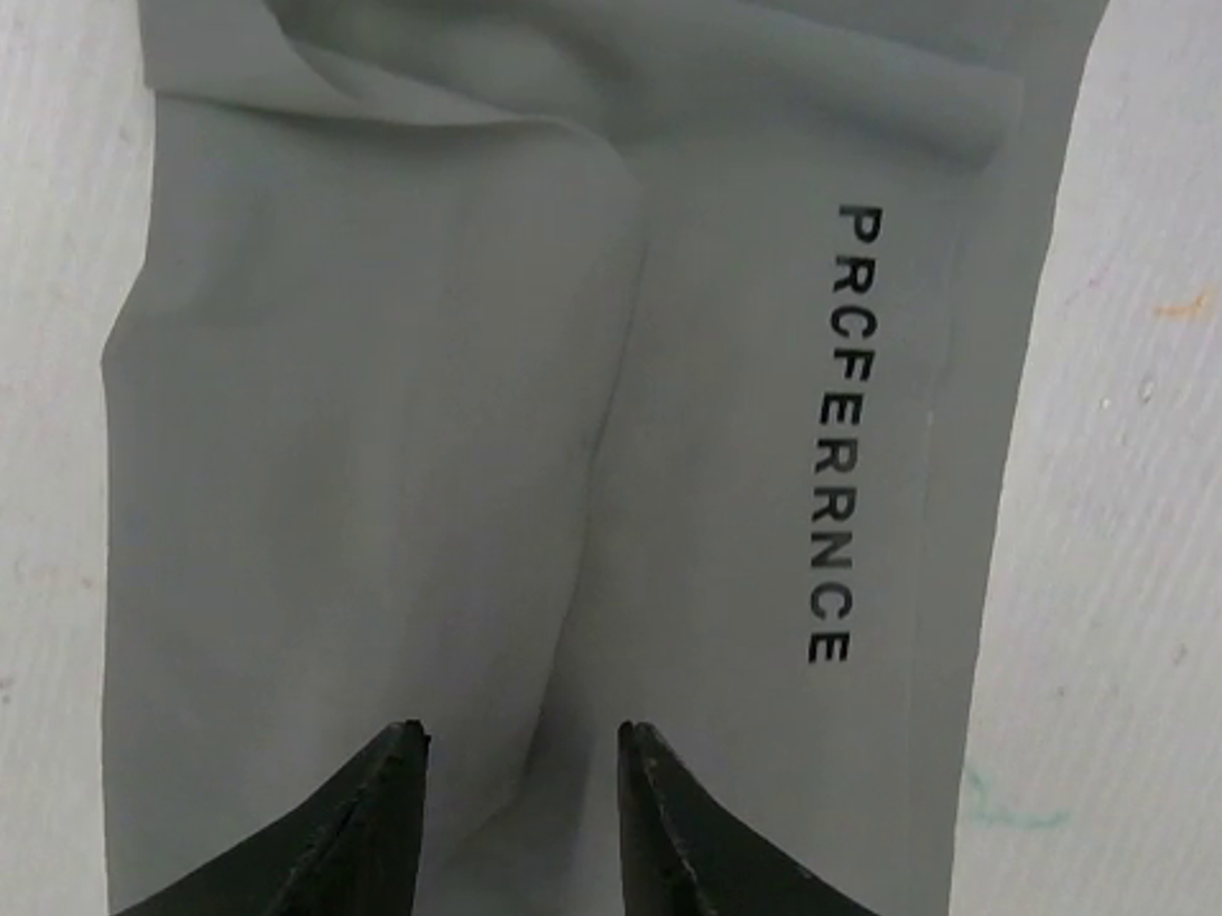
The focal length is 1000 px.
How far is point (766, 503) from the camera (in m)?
0.17
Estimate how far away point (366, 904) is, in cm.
9.9
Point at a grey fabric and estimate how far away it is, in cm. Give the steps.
Position in the image: (480, 376)
Edges: (110, 566), (986, 566)
Size in the image = 986 − 110 = 876 px
Real size ≈ 15.3 cm
Depth = focal length × real size / size in the image = 1000 × 15.3 / 876 = 17.5 cm
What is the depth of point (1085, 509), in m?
0.18
